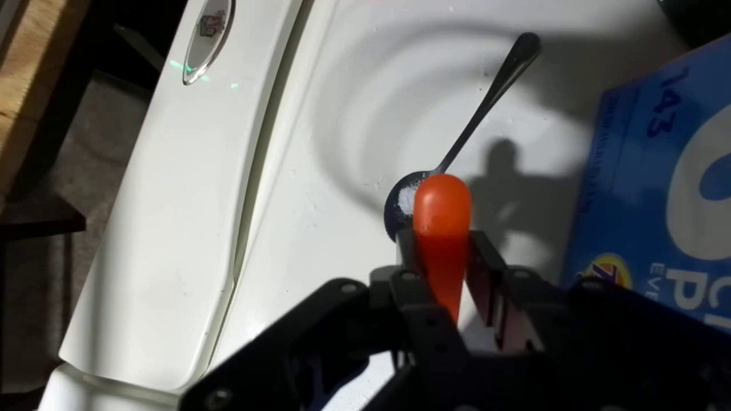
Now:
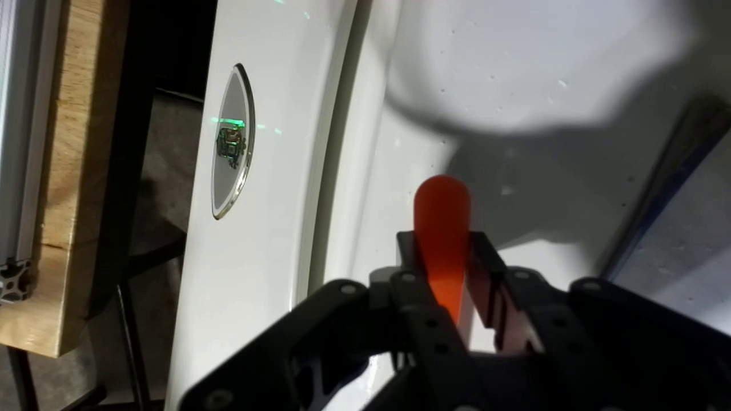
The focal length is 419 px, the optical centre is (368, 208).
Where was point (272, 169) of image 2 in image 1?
[246, 38]
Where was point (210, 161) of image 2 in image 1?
[188, 38]
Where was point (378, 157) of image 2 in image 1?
[329, 32]
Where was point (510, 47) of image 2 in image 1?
out of view
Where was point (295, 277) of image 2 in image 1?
[254, 113]
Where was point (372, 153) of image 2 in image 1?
[326, 30]
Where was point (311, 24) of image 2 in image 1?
out of view
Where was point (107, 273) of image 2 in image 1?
[35, 162]
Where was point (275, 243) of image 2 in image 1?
[240, 91]
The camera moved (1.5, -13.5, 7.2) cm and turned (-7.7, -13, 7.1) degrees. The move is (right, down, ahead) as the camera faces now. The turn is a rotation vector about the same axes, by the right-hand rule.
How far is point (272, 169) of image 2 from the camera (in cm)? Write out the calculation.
In image 1: (246, 38)
Lens distortion: small
With the camera's turn undone = (246, 38) rotated by (7.7, 13, -7.1) degrees = (316, -11)
Shift in y = -11 − 169 = -180 px
Pixels from centre = -11 − 208 = -219 px
Depth = (focal length × move down − pixels from centre × move ahead) ÷ shift = (419 × (-13.5) − (-219) × 7.2) ÷ (-180) = (-5656.5 − (-1576.8)) ÷ (-180) = -4079.7 ÷ (-180) = 22.7 cm
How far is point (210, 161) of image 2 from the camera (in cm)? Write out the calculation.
In image 1: (188, 38)
Lens distortion: small
With the camera's turn undone = (188, 38) rotated by (7.7, 13, -7.1) degrees = (263, 2)
Shift in y = 2 − 161 = -159 px
Pixels from centre = 2 − 208 = -206 px
Depth = (focal length × move down − pixels from centre × move ahead) ÷ shift = (419 × (-13.5) − (-206) × 7.2) ÷ (-159) = (-5656.5 − (-1483.2)) ÷ (-159) = -4173.3 ÷ (-159) = 26.2 cm
